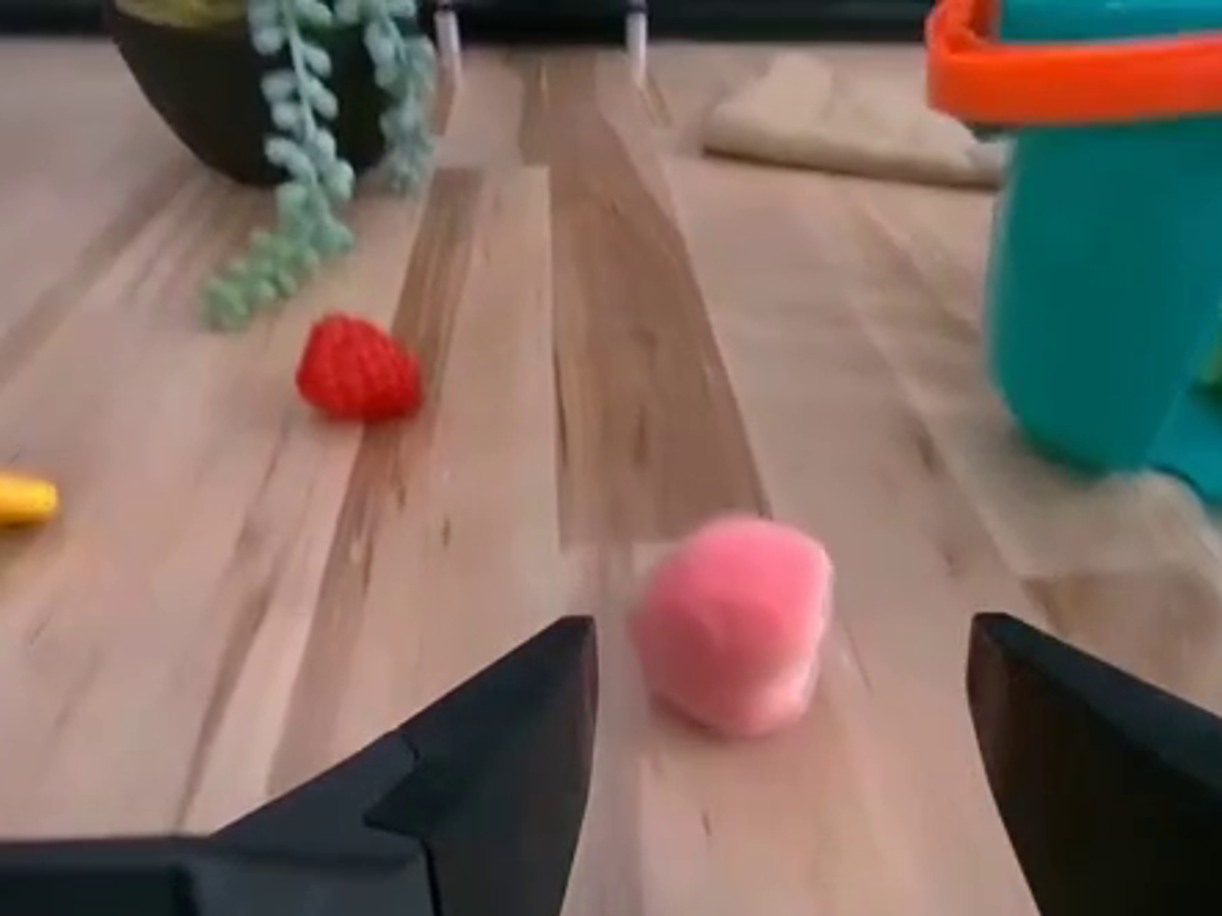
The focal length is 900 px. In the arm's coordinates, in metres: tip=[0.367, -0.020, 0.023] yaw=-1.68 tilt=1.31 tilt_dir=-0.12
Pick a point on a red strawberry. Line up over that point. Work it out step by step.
Red strawberry: pixel (357, 376)
Going straight down, the gripper lands at: (775, 815)
Error right in the image ≈ -0.089 m
Error up in the image ≈ 0.099 m
Image right, in the arm's axes = (cos(yaw), sin(yaw)) = (cos(-1.68), sin(-1.68)) = (-0.109, -0.994)
Image up, in the arm's axes = (-sin(yaw), cos(yaw)) = (0.994, -0.109)
Move = error right × image right + error up × image up = -0.089 × (-0.109, -0.994) + 0.099 × (0.994, -0.109) = (0.108, 0.078) m
Target = tip + move = (0.367, -0.020) + (0.108, 0.078) = (0.475, 0.058) m
Length of the move = √(0.108² + 0.078²) = 0.133 m
Lined up before the move (within 0.02 m)? 0.133 ≥ 0.02, so no
